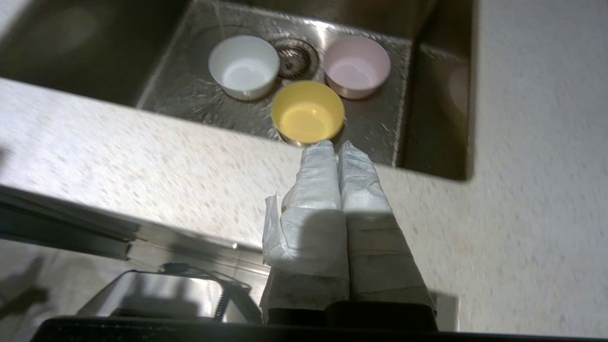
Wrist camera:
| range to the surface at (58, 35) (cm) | 38.4 |
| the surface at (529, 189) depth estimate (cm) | 27.6 |
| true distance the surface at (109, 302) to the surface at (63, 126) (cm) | 64.1 |
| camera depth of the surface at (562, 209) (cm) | 26.9 |
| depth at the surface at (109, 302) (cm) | 74.4 |
